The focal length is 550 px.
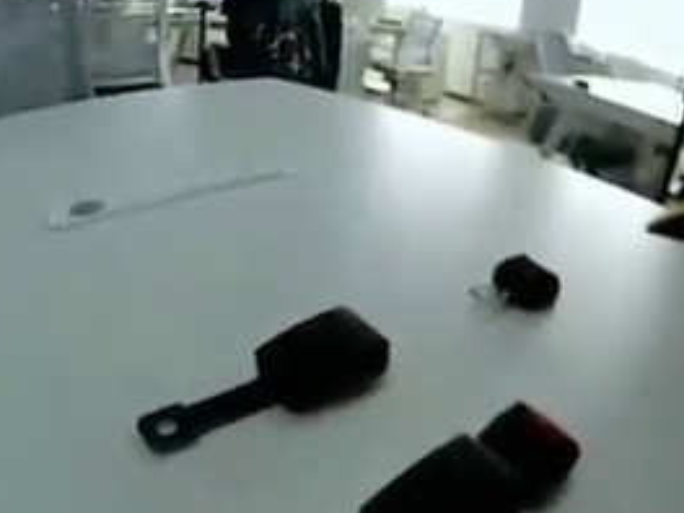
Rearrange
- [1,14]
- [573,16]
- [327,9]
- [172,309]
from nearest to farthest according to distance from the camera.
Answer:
[172,309] → [1,14] → [327,9] → [573,16]

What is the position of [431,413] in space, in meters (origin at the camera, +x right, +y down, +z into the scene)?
(0.056, 0.096, 0.327)

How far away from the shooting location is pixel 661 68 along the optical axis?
342.7 centimetres

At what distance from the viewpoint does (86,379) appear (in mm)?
319

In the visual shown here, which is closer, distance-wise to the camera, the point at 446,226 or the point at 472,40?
the point at 446,226

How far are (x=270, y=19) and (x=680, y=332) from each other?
296.4 centimetres

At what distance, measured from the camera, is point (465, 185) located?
0.702 meters

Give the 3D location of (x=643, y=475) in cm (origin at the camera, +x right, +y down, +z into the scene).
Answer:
(19.0, 13.3, 28.5)

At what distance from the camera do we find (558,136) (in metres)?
2.164

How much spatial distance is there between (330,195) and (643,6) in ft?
13.300

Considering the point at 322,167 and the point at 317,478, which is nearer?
the point at 317,478

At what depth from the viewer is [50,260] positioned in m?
0.446

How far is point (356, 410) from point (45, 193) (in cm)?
47.6

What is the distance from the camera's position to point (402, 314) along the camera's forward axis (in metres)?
0.421

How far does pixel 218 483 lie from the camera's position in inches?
10.41

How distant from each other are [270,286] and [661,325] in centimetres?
35.4

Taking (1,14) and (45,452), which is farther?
(1,14)

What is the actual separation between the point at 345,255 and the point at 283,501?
0.275 m

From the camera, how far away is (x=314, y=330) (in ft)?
1.133

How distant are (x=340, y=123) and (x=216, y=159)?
0.295 meters

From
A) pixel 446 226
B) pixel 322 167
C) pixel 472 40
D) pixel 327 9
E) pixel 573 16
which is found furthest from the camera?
pixel 472 40

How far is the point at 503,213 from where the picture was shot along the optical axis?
630 millimetres

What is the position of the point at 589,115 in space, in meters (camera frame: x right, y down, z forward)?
(1.097, -0.622, 2.200)
